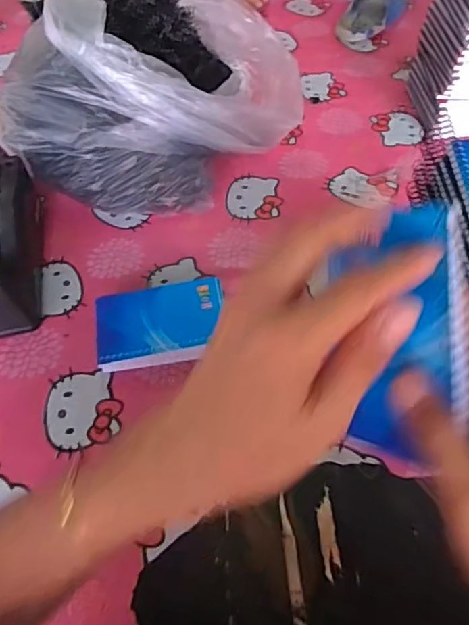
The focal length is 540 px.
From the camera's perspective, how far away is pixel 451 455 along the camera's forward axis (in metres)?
0.250

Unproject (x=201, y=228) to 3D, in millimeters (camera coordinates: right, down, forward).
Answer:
(-42, -113, 686)

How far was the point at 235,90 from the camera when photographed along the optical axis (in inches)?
28.37

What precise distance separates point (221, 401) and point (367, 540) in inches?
12.53

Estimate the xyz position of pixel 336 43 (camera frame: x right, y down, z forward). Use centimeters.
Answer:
(18.8, -49.7, 91.5)

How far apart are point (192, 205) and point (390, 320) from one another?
502 millimetres

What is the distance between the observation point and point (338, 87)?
2.744 ft

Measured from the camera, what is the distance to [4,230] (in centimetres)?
59.6

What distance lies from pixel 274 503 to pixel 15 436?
0.255 metres

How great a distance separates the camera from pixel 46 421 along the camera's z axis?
560 millimetres

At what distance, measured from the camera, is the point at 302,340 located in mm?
226

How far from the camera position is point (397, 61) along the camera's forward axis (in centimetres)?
87.0

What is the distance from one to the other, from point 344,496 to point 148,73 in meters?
0.493

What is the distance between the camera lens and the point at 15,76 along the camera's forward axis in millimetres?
652

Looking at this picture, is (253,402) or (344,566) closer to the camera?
(253,402)

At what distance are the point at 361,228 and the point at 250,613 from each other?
35.7 centimetres

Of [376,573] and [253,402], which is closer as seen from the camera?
[253,402]

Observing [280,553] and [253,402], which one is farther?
[280,553]

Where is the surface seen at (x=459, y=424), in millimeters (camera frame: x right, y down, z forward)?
(105, 49, 265)

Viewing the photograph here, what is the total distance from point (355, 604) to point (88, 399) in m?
0.298

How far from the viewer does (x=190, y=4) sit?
2.373 ft
